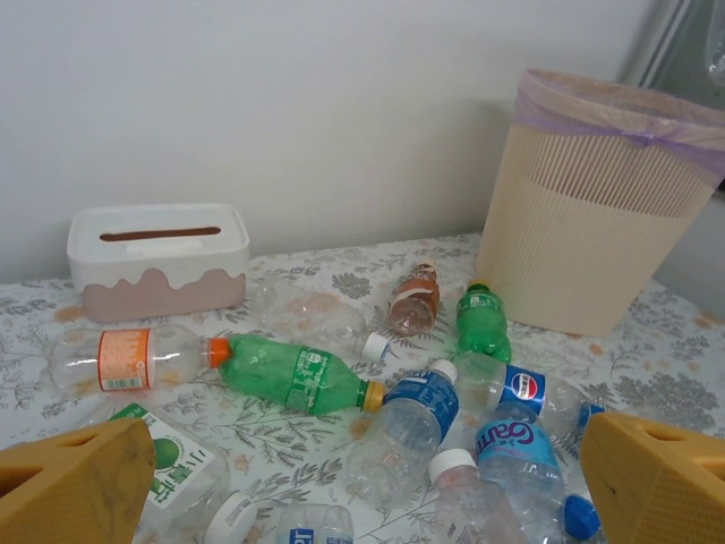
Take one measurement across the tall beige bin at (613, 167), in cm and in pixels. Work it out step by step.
Real size ≈ 35.9 cm
Opposite edges: (572, 332), (632, 87)
Size in the image = √((632 − 572)² + (332 − 87)²) = 252 px
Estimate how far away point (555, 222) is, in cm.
54.0
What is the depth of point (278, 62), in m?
0.581
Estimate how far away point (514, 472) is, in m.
0.379
